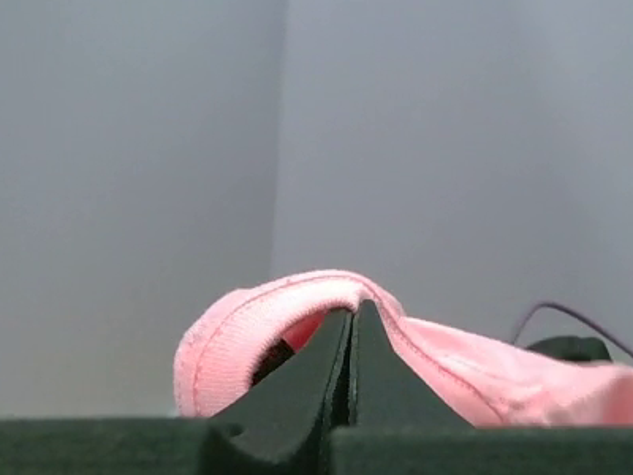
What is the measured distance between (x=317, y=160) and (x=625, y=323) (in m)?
0.52

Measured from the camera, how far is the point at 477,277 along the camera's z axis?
0.89 m

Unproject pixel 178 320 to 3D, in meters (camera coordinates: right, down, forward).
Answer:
(-0.204, 0.124, 0.949)

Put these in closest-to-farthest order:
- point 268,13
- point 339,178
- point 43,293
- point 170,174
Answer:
point 43,293 → point 170,174 → point 268,13 → point 339,178

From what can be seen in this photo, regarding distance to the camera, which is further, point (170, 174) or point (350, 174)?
point (350, 174)

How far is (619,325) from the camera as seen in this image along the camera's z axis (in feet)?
2.62

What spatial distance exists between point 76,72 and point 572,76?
23.23 inches

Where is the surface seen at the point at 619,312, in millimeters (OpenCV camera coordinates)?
(407, 101, 793)

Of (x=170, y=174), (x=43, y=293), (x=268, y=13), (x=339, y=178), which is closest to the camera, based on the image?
(x=43, y=293)

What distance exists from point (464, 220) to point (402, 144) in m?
0.14

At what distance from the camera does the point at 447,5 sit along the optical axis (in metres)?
0.82

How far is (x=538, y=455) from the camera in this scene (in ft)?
0.10

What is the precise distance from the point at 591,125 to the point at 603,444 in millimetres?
821

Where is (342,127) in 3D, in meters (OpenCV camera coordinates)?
(0.042, -0.169, 0.953)

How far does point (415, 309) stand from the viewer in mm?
958

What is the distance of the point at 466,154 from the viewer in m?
0.86

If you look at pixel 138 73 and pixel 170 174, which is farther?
pixel 170 174

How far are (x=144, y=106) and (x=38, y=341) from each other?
0.996 ft

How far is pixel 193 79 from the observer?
2.728 feet

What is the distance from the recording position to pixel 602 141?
0.76 m

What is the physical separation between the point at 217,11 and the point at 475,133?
15.09 inches

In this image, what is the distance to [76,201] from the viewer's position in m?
0.74
